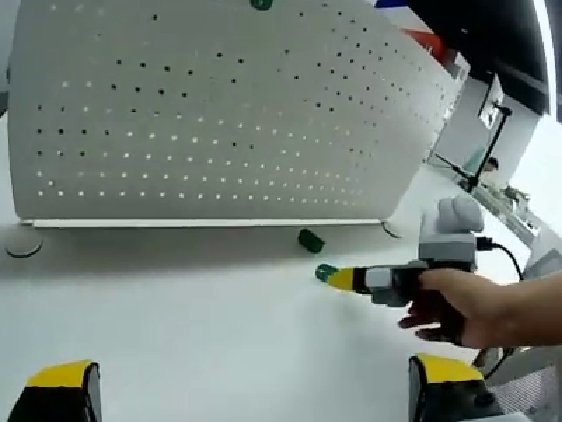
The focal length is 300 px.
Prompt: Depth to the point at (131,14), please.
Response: About 20.9cm.

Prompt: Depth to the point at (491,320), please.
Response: About 21.4cm.

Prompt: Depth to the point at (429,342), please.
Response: About 37.5cm.

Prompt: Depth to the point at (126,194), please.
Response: About 32.3cm.

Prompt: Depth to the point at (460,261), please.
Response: About 26.5cm.

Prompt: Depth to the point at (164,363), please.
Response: About 22.3cm.

